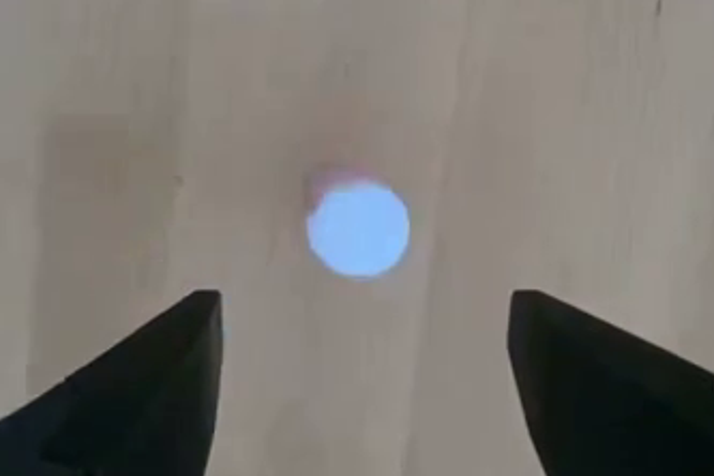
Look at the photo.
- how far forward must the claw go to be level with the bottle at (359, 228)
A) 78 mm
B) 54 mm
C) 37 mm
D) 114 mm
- A) 78 mm
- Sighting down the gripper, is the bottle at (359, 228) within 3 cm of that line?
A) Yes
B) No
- A) Yes
